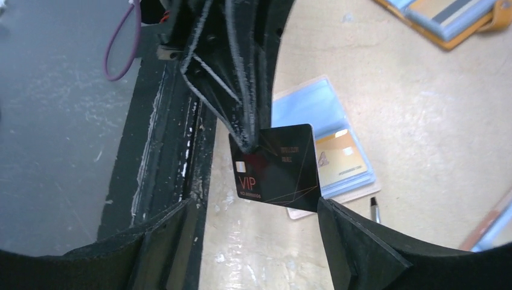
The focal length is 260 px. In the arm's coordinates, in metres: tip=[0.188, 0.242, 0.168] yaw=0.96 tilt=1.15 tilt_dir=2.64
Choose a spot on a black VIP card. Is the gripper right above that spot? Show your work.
Black VIP card: pixel (278, 173)
Where the gripper would land: (271, 203)
Offset right in the image ~ 0.007 m
Offset up in the image ~ 0.017 m
Image right, in the arm's axes = (cos(yaw), sin(yaw)) = (cos(0.96), sin(0.96)) = (0.574, 0.819)
Image up, in the arm's axes = (-sin(yaw), cos(yaw)) = (-0.819, 0.574)
Move = offset right * image right + offset up * image up = 0.007 * (0.574, 0.819) + 0.017 * (-0.819, 0.574) = (-0.010, 0.015) m
Target = tip + move = (0.188, 0.242) + (-0.010, 0.015) = (0.178, 0.257) m
Distance to move = sqrt((-0.010)**2 + 0.015**2) = 0.018 m
Lined up (within 0.02 m)? 0.018 < 0.02, so yes
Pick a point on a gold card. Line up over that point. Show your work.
Gold card: pixel (341, 161)
Where the gripper would land: (271, 203)
Offset right in the image ~ 0.059 m
Offset up in the image ~ 0.056 m
Image right, in the arm's axes = (cos(yaw), sin(yaw)) = (cos(0.96), sin(0.96)) = (0.574, 0.819)
Image up, in the arm's axes = (-sin(yaw), cos(yaw)) = (-0.819, 0.574)
Move = offset right * image right + offset up * image up = 0.059 * (0.574, 0.819) + 0.056 * (-0.819, 0.574) = (-0.012, 0.080) m
Target = tip + move = (0.188, 0.242) + (-0.012, 0.080) = (0.176, 0.322) m
Distance to move = sqrt((-0.012)**2 + 0.080**2) = 0.081 m
Lined up before moving (within 0.02 m)? 0.081 >= 0.02, so no
